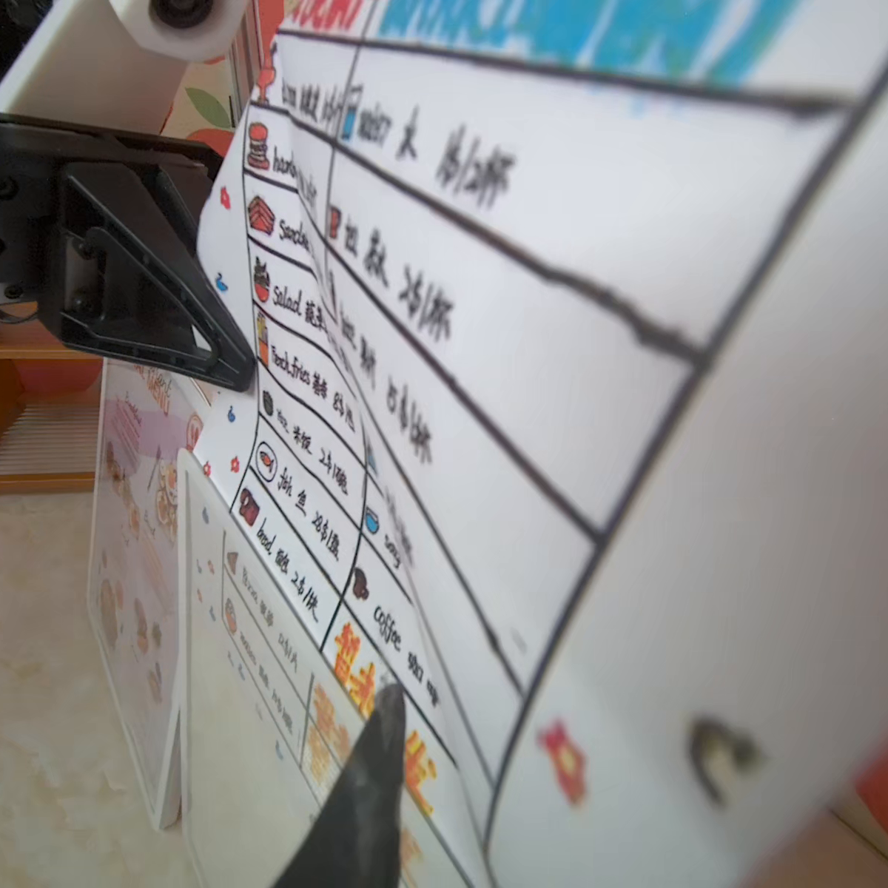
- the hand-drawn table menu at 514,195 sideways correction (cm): right 0.6
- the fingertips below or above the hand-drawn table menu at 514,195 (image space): below
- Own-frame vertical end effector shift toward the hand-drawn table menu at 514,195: up
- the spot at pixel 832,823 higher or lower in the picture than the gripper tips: lower
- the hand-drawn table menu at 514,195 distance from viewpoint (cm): 5.9
